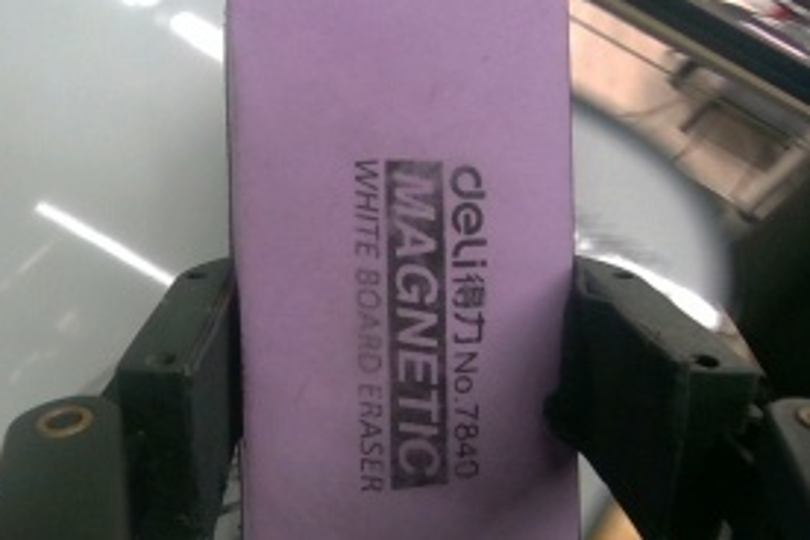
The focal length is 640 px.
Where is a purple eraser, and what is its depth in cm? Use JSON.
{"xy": [400, 101], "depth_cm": 8.6}
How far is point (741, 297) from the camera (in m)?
1.69
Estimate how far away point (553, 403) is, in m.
0.09
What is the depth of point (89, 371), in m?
0.33
